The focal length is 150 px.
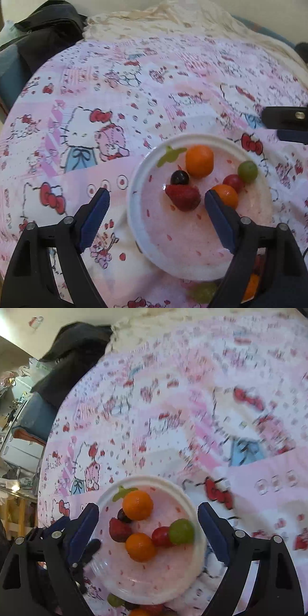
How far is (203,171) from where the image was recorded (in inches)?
7.00

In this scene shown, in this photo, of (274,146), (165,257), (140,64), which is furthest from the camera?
(140,64)

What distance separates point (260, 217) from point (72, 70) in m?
0.492

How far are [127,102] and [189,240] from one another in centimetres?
24.1

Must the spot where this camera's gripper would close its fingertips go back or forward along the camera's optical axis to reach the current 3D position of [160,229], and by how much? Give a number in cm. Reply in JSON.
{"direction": "forward", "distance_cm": 2.7}

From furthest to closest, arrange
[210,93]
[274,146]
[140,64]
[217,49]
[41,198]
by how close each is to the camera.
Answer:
[217,49], [140,64], [210,93], [274,146], [41,198]

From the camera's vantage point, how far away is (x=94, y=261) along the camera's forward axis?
12.9 cm

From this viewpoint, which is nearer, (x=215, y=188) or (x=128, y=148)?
(x=215, y=188)

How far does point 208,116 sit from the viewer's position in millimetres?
240

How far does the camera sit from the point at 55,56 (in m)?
0.277

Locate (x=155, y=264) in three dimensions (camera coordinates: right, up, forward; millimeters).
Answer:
(1, -121, 126)

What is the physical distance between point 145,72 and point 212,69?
184mm

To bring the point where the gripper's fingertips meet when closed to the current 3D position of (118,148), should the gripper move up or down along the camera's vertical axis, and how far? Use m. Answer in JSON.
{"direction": "up", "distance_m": 0.040}

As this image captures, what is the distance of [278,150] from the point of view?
204 millimetres

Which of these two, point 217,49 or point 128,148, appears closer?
point 128,148

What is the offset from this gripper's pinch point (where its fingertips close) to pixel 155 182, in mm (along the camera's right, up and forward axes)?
(0, -4, 54)

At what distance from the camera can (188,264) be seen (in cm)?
12.7

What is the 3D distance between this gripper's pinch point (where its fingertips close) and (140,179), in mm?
47

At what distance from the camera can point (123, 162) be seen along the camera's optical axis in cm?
18.9

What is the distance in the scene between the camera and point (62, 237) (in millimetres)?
55

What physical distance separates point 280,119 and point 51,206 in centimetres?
26.1

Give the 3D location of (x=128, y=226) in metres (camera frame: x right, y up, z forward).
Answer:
(-0.030, -0.085, 0.154)

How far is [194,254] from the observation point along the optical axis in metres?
0.140

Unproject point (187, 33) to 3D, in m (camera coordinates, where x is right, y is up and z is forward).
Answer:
(0.182, 0.671, 0.592)

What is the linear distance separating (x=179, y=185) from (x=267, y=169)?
16.6cm

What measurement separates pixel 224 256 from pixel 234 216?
113 mm

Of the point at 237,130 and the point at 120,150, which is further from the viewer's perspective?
the point at 237,130
